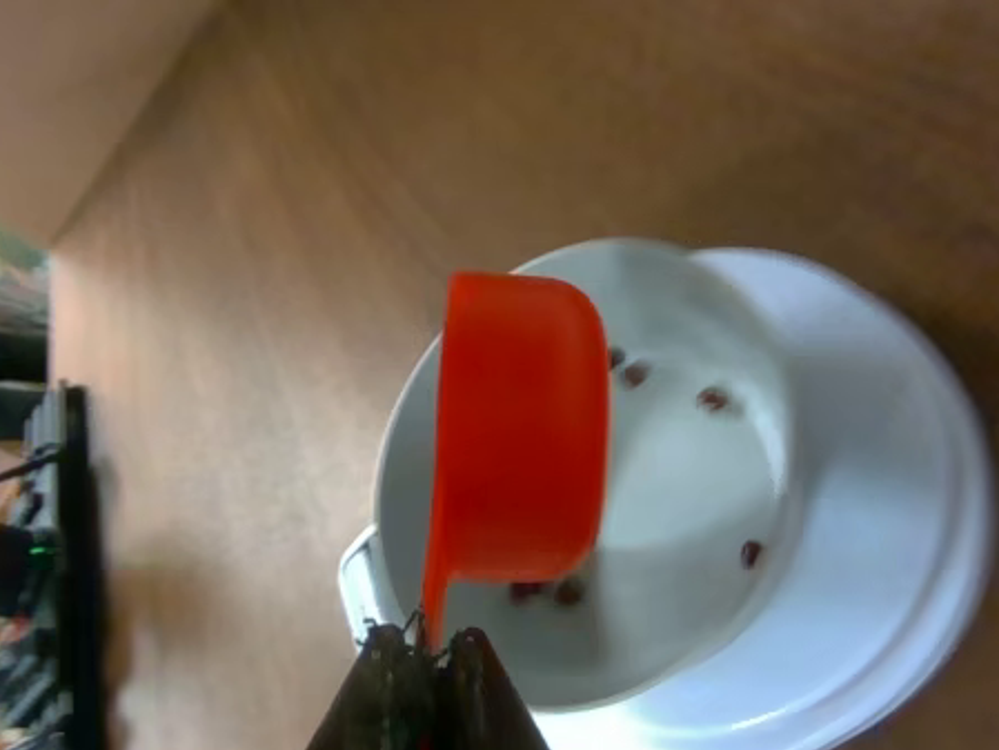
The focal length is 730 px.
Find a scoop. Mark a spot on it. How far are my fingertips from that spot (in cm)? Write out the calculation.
Where the fingertips would meet: at (439, 665), depth ≈ 9.5 cm
Scoop: at (523, 392), depth ≈ 10.2 cm
Forward = object depth − fingertip depth = 10.2 − 9.5 = 0.7 cm
Right of the fingertips ≈ 1.2 cm
Down from the fingertips ≈ -3.6 cm
Distance = √(forward² + right² + down²) = √(0.7² + 1.2² + (-3.6)²) = 3.9 cm
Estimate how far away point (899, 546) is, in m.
0.17
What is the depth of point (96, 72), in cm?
81.9
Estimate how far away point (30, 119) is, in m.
0.83
